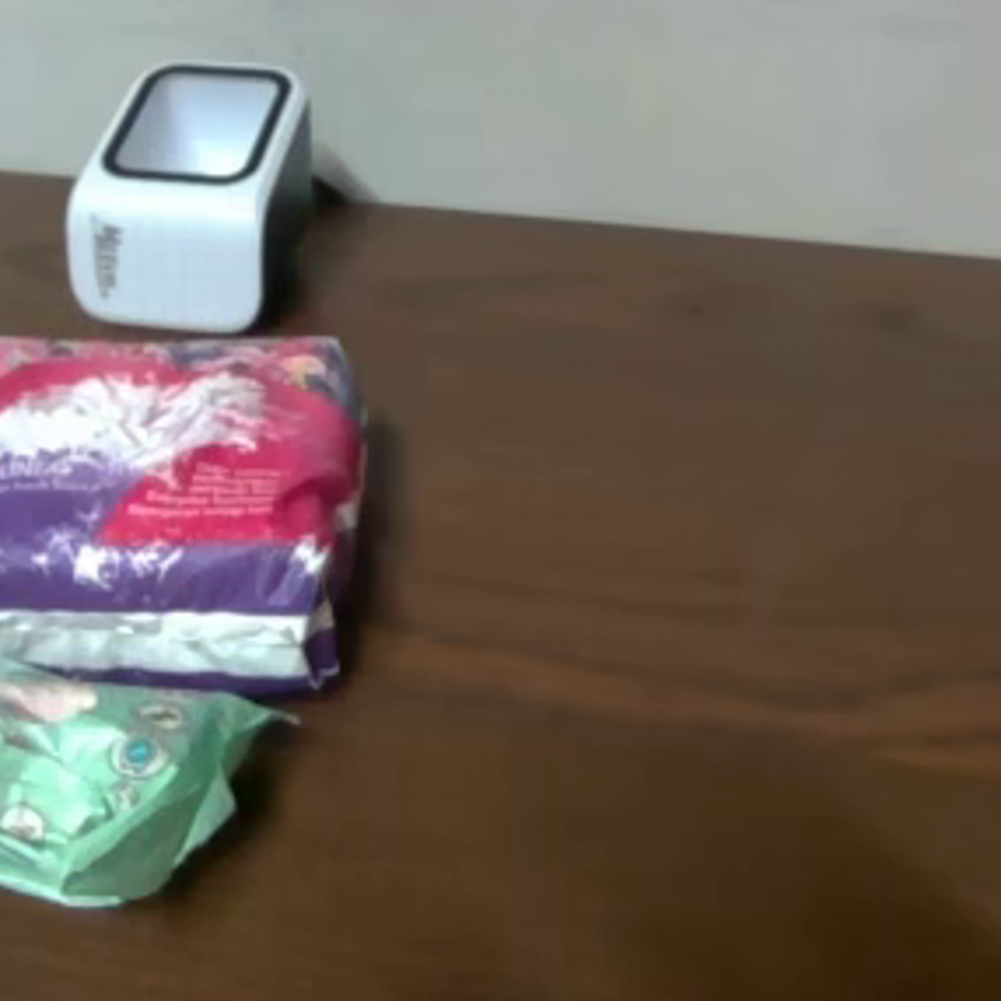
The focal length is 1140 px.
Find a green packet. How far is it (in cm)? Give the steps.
Pixel: (78, 768)
Endpoints: (9, 887), (45, 673)
Size in pixels = √((45 - 9)² + (887 - 673)²) = 217 px
Real size ≈ 4.8 cm
Depth = focal length · real size / size in pixels = 1140 · 4.8 / 217 = 25.2 cm
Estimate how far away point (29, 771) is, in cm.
25.6
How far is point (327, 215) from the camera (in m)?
0.62
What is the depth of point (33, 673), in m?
0.28
